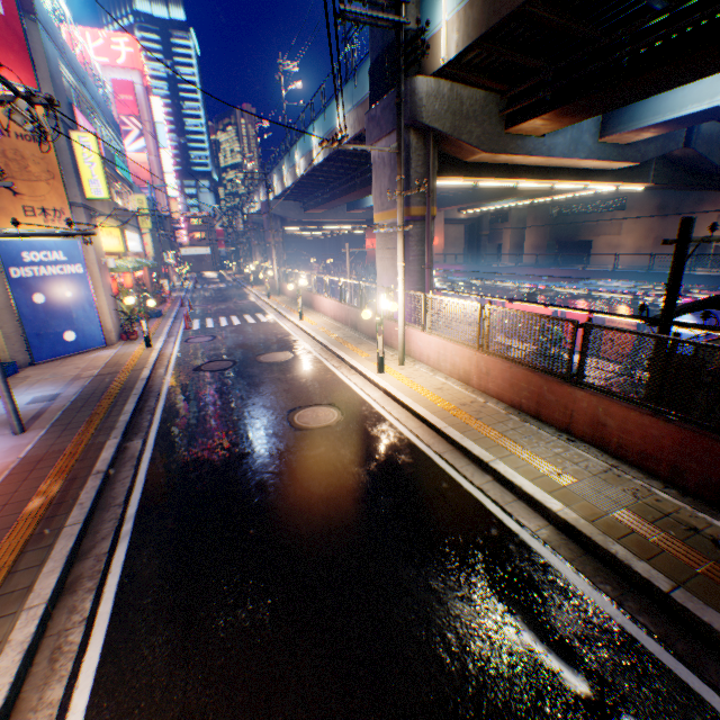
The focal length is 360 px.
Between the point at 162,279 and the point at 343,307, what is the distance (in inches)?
844

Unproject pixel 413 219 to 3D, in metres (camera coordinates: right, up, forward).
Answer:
(2.14, 5.62, 14.45)

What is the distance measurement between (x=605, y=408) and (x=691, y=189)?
88.6ft

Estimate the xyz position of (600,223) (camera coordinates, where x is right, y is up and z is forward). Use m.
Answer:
(32.28, 18.37, 48.38)

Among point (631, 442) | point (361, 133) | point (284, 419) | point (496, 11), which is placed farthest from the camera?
point (361, 133)

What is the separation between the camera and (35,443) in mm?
7598

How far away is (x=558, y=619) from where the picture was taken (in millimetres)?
3844

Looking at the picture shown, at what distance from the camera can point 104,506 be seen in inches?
231

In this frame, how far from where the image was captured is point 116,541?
5.16 m

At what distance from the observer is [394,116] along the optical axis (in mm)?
13656

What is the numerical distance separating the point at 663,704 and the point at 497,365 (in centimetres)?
608

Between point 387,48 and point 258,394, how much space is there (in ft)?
44.8

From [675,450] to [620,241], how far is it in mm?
52899

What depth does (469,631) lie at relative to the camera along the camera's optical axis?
3760 mm

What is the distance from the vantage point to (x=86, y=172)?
48.4ft

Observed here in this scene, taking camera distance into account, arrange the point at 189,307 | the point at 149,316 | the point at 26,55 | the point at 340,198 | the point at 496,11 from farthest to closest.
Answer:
the point at 340,198
the point at 189,307
the point at 149,316
the point at 26,55
the point at 496,11

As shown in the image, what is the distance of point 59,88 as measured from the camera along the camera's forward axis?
13773mm

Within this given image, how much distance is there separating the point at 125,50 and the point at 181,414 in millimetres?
65883

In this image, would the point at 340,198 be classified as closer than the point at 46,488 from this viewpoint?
No

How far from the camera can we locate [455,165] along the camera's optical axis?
1541 cm

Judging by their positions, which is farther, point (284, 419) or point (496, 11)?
point (496, 11)

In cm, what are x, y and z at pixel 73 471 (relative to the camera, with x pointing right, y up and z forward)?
(-519, -203, 653)

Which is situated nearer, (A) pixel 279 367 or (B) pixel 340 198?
(A) pixel 279 367
